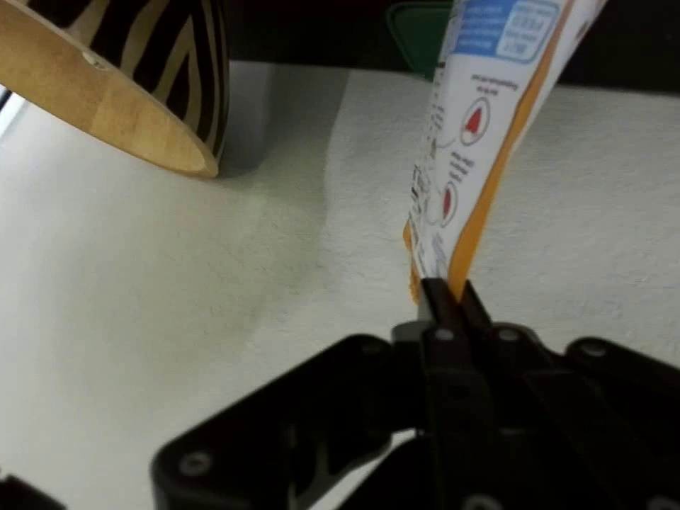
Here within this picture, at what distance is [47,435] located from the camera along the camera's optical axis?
20.20 inches

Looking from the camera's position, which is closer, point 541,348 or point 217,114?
point 541,348

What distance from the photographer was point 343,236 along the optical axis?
431mm

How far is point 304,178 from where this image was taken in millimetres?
481

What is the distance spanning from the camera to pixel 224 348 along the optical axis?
1.461 ft

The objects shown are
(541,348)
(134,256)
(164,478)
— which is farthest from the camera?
(134,256)

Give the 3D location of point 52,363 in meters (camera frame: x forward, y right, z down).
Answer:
(0.555, -0.305, 0.115)

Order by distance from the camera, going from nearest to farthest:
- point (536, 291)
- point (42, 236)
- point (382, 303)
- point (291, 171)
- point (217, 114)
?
point (536, 291) → point (382, 303) → point (217, 114) → point (291, 171) → point (42, 236)

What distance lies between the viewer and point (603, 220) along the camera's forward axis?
1.123 feet

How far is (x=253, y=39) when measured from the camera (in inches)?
21.15

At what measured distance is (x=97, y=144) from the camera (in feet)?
2.265

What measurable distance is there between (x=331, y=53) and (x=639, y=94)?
266 mm

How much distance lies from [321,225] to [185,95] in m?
0.149

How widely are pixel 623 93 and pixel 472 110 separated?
0.276 meters

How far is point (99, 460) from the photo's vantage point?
0.465 metres

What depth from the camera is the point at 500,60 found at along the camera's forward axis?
14.8 centimetres

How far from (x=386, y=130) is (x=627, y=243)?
0.215 m

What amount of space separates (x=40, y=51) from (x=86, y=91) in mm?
53

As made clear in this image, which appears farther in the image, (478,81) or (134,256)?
(134,256)

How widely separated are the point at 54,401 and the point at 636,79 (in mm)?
584

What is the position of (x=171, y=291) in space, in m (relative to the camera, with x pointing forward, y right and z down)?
(0.506, -0.164, 0.035)

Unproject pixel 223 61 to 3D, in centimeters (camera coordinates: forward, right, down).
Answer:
(45.0, -10.0, -16.6)

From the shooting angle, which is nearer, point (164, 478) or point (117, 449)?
point (164, 478)
